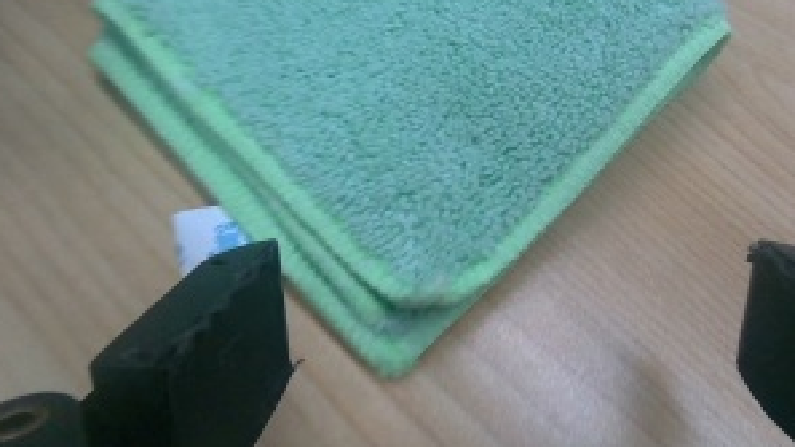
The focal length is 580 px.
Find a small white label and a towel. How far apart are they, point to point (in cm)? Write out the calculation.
Small white label: at (210, 234), depth: about 13.4 cm
Towel: at (394, 73), depth: about 14.2 cm
Difference across the image: about 5.7 cm
Depth difference = 14.2 - 13.4 = 0.8 cm
Total distance = sqrt(difference across the image^2 + depth difference^2) = sqrt(5.7^2 + 0.8^2) = 5.8 cm
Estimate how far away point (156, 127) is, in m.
0.14
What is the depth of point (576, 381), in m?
0.12
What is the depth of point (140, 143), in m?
0.15
